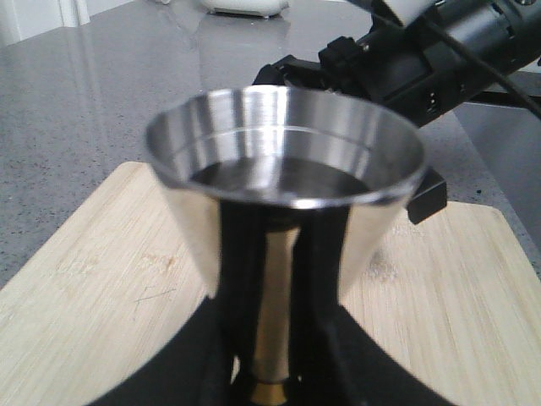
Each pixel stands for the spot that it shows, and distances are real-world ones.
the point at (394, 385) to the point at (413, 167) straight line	3.8 centimeters
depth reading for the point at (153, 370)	6.1 centimeters
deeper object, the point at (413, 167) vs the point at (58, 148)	the point at (58, 148)
